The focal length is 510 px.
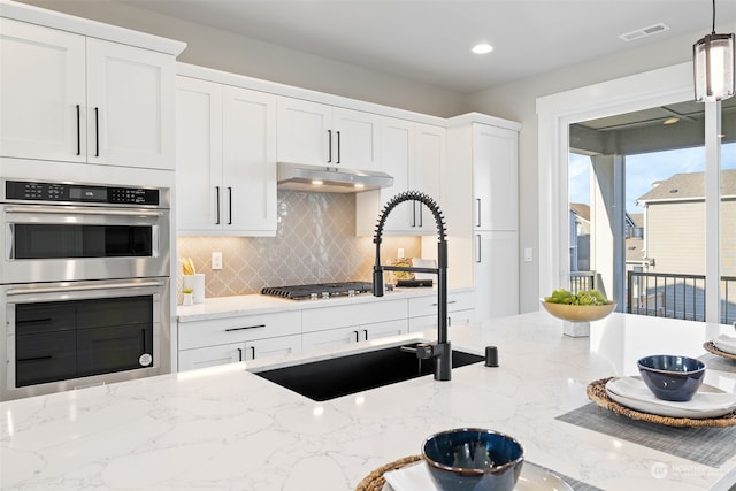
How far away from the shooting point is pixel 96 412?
3.59ft

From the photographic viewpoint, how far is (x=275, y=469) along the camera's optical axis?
82 centimetres

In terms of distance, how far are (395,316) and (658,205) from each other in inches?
84.1

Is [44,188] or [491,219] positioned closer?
[44,188]

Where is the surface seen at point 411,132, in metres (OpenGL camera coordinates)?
(0.35, 0.92, -4.14)

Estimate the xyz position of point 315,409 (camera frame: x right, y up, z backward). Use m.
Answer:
(-0.11, -0.36, -1.10)

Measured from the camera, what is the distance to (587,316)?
181 centimetres

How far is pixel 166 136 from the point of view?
2.65 meters

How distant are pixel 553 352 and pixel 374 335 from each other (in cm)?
195

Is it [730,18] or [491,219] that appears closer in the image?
[730,18]

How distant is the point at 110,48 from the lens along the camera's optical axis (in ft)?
8.19

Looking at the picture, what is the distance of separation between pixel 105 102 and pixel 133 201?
0.50 metres

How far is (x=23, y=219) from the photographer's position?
2244mm

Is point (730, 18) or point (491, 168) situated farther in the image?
point (491, 168)

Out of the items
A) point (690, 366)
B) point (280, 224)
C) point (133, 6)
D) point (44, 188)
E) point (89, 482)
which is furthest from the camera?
point (280, 224)

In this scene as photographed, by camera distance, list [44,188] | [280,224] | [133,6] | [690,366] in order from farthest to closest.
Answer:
[280,224]
[133,6]
[44,188]
[690,366]

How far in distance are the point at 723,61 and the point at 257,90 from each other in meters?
2.49

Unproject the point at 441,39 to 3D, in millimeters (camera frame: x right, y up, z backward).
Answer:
(519, 1463, -3600)

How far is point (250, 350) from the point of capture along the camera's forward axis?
2910 millimetres

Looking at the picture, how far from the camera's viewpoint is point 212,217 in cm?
308

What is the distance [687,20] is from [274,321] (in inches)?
127

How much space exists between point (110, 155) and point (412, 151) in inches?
92.6

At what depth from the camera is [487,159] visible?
4.31 meters
